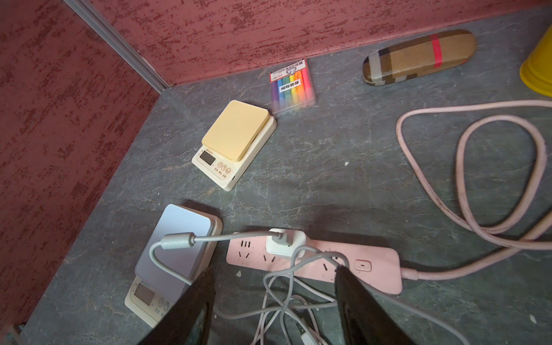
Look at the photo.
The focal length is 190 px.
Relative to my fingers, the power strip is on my right.
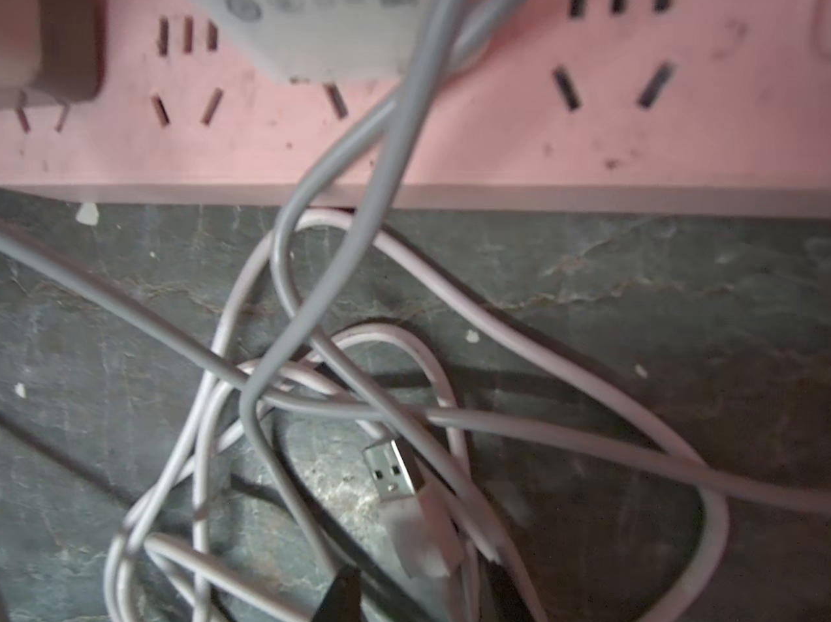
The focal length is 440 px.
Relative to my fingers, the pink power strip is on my right.
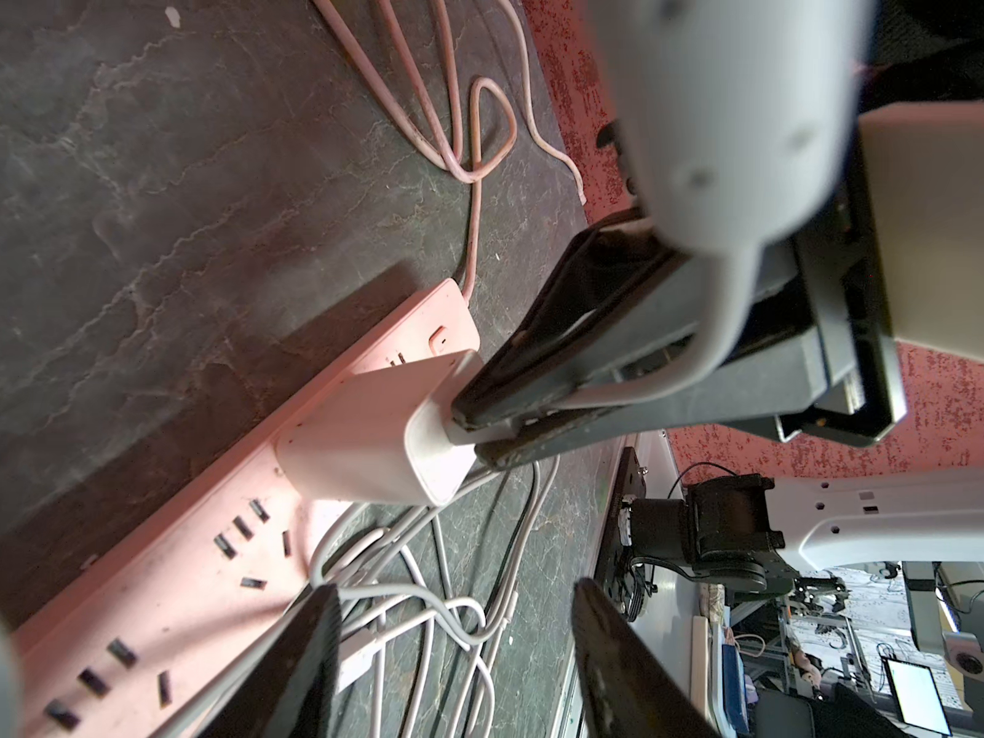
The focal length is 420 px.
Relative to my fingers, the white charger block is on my left.
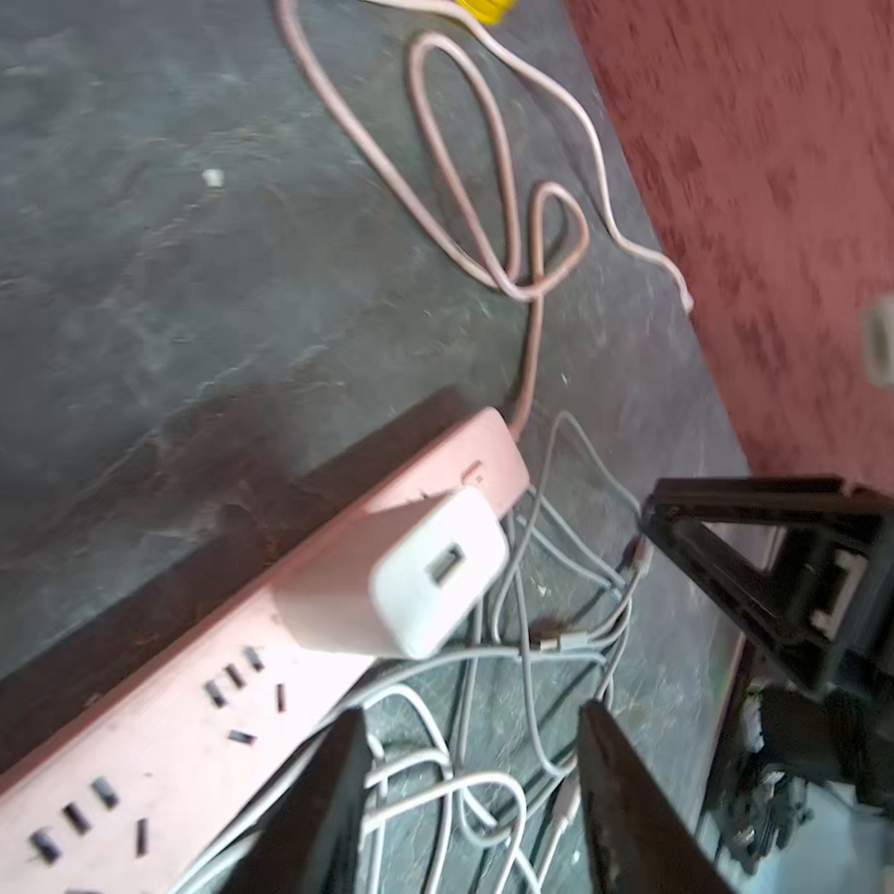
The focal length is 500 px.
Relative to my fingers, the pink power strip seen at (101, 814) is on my left.
